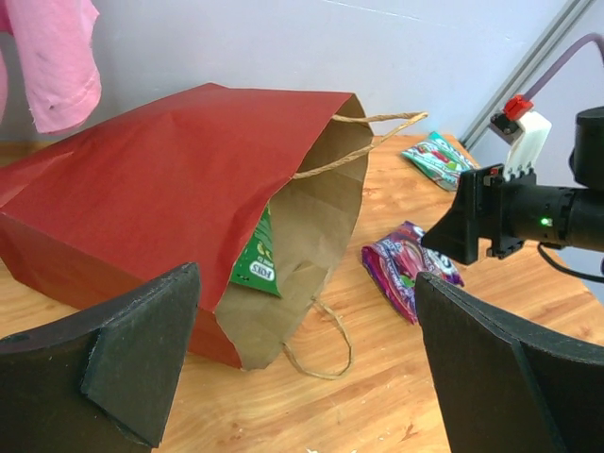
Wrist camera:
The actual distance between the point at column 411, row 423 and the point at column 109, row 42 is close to 568 millimetres.
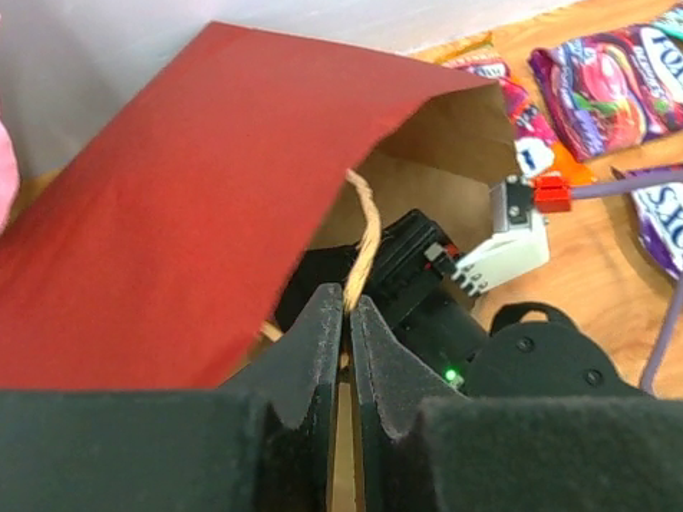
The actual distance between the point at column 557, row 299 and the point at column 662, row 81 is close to 230 millimetres.
